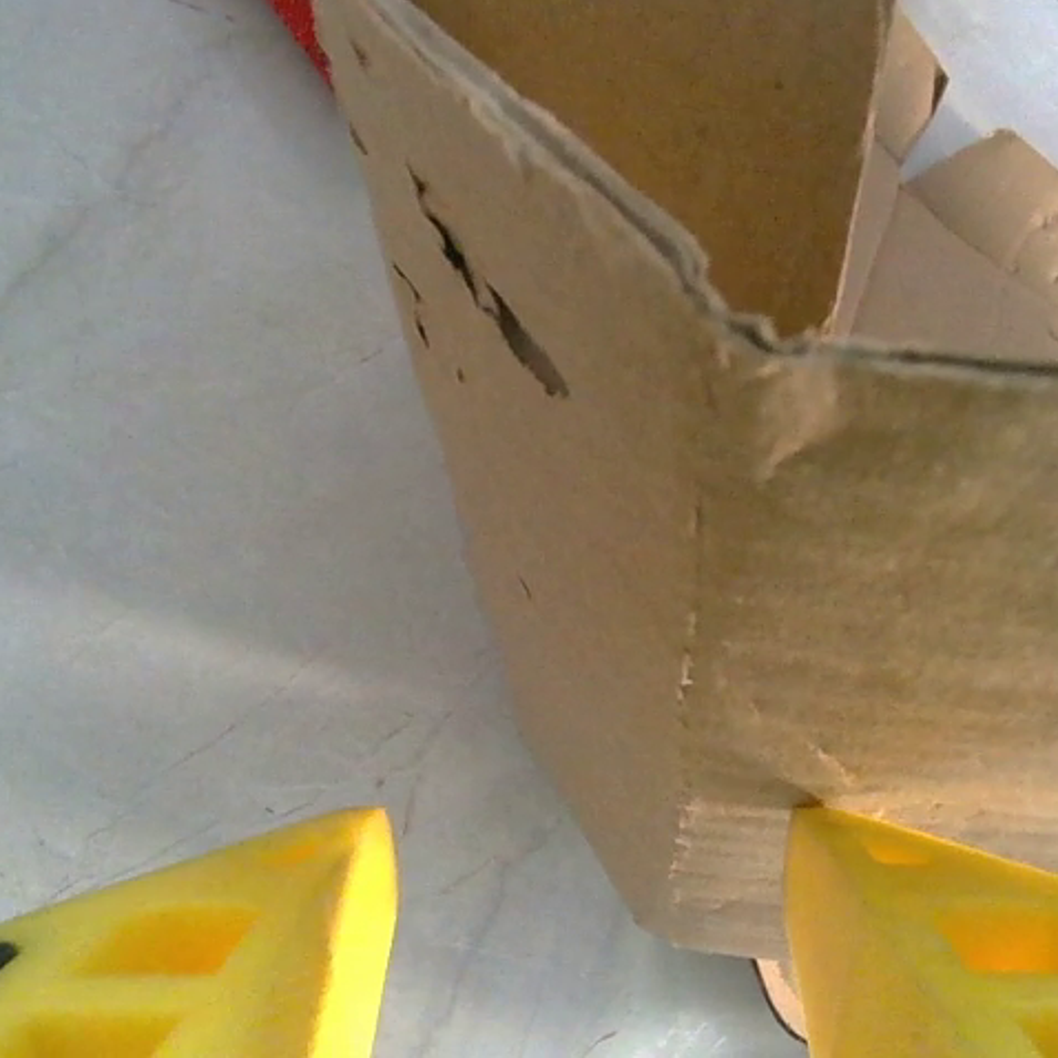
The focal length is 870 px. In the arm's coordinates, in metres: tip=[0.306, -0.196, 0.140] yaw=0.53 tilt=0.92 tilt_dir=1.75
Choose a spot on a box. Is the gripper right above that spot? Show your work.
Box: pixel (859, 514)
Going straight down, the gripper lands at: (373, 872)
Error right in the image ≈ -0.004 m
Error up in the image ≈ 0.020 m
Image right, in the arm's axes = (cos(yaw), sin(yaw)) = (cos(0.53), sin(0.53)) = (0.863, 0.506)
Image up, in the arm's axes = (-sin(yaw), cos(yaw)) = (-0.506, 0.863)
Move = error right × image right + error up × image up = -0.004 × (0.863, 0.506) + 0.020 × (-0.506, 0.863) = (-0.014, 0.015) m
Goal = tip + move = (0.306, -0.196) + (-0.014, 0.015) = (0.292, -0.181) m
Distance to move = √((-0.014)² + 0.015²) = 0.021 m
Lined up (within 0.02 m)? 0.021 ≥ 0.02, so no
